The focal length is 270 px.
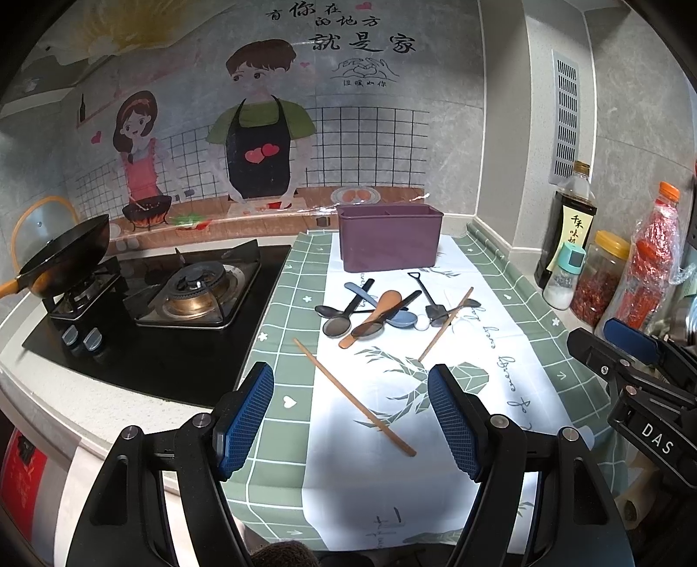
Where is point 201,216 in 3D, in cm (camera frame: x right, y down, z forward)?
(-40.2, -21.4, 62.7)

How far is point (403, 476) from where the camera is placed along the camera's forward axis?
0.195 metres

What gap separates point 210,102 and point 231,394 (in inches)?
27.22

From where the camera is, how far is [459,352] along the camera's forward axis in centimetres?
32.1

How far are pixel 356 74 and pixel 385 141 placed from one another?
6.98 inches

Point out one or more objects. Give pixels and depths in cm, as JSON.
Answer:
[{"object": "cloth-covered counter", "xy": [514, 279], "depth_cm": 44.0}]

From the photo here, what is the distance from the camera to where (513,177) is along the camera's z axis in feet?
1.411

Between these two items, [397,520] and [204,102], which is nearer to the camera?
[397,520]

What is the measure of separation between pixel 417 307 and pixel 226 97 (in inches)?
24.84

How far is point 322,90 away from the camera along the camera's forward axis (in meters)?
0.466

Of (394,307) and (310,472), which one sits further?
(394,307)

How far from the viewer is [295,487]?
18.4cm

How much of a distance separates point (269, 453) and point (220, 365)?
13.9 cm

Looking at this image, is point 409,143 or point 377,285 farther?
point 409,143

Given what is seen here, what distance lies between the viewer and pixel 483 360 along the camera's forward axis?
306mm

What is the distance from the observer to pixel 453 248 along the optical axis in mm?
582

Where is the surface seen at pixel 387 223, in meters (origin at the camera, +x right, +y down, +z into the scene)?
(0.065, -0.121, 0.442)

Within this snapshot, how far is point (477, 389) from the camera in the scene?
0.270 m
